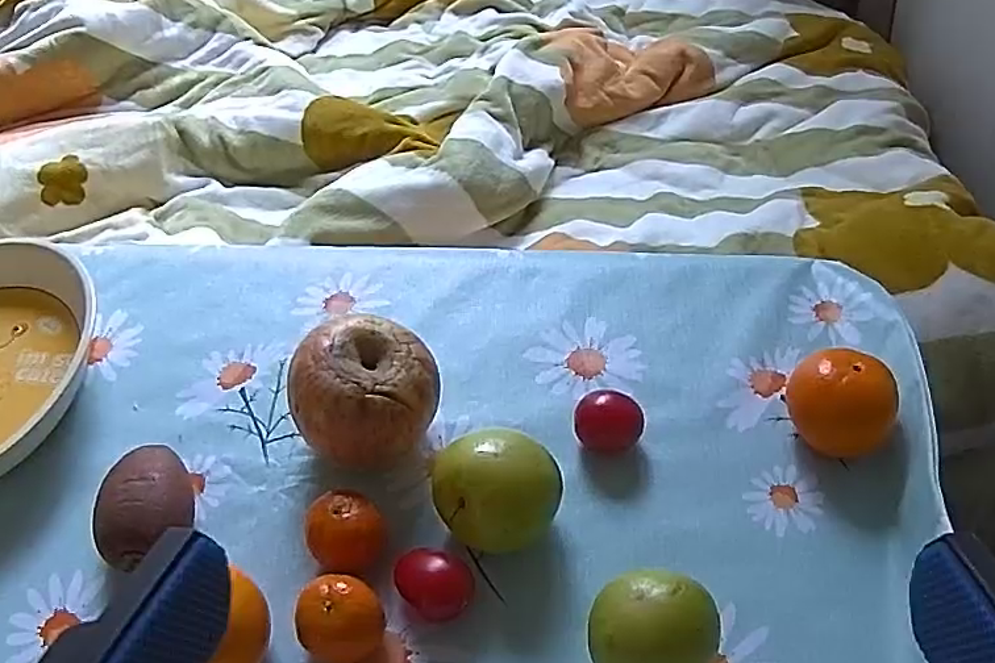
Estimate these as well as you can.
From the camera's perspective, is 'to the left of the orange at (844, 396)' a wrong description of where the green apple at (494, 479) is?

no

Treating the picture as a map oriented with south at the top, which is further south: the orange at (844, 396) or the kiwi?

the orange

If the orange at (844, 396) is tapped gently on its right side as the camera sees it, so it shifts a bit, are the green apple and the orange at (844, 396) closer together or further apart afterwards?

closer together

After rotating the image 180 degrees, would the orange at (844, 396) be shown lower than the kiwi?

yes

